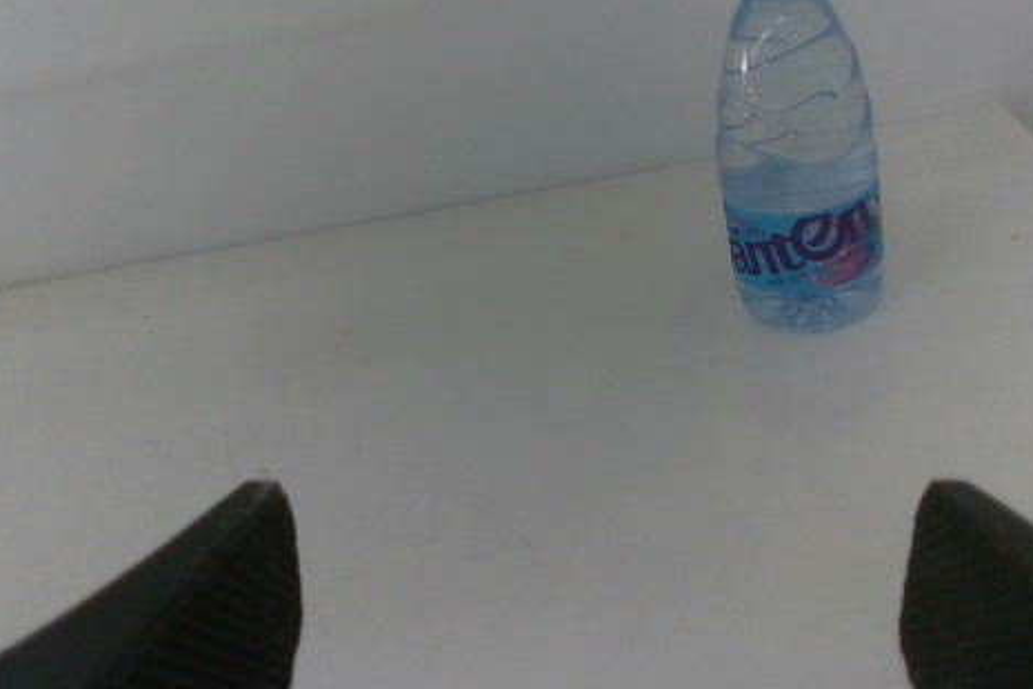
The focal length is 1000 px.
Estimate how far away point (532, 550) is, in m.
0.36
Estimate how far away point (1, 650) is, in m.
0.37
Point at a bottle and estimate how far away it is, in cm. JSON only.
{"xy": [798, 158], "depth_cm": 39.6}
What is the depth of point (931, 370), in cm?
40.0
